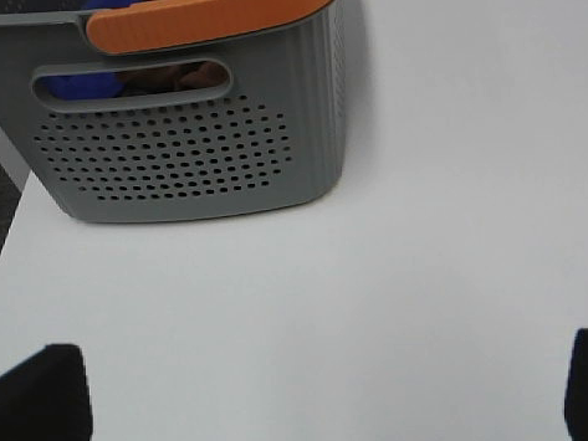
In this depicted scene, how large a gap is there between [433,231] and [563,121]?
0.534ft

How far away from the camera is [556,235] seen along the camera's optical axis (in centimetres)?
43.5

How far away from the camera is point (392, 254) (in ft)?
1.46

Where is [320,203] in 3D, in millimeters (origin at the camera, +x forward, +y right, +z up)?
(487, 21, 14)

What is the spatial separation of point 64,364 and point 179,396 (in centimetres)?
30.1

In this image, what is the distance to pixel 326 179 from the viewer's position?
0.48 meters

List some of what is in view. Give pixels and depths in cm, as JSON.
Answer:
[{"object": "orange-rimmed grey basket", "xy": [195, 152], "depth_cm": 42.5}]

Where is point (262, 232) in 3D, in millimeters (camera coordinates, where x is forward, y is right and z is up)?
(476, -24, -10)

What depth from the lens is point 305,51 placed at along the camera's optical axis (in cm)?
37.3

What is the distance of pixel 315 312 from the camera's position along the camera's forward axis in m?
0.42

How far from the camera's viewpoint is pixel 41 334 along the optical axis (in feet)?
1.46

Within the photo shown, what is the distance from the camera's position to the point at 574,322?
389mm

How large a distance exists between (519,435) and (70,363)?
0.31m

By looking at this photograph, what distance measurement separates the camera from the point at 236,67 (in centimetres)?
37.0

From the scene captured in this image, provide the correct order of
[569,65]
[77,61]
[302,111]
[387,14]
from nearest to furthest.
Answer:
1. [77,61]
2. [302,111]
3. [569,65]
4. [387,14]

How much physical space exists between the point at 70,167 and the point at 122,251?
0.08 meters

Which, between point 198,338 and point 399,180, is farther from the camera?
point 399,180

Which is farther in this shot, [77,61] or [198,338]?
[198,338]
